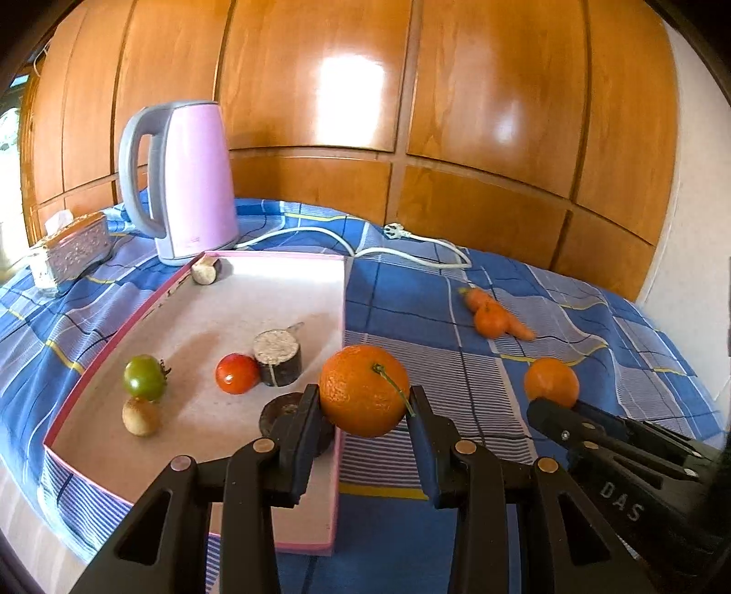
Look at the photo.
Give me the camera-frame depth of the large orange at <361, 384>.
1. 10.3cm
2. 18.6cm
1
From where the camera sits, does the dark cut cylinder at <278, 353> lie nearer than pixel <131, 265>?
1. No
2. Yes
2
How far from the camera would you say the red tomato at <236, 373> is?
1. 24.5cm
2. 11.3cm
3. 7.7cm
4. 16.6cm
4
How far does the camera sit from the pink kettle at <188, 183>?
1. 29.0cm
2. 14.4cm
1
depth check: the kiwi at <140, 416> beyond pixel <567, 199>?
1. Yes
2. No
2
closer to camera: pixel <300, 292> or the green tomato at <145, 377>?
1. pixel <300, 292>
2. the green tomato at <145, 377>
2
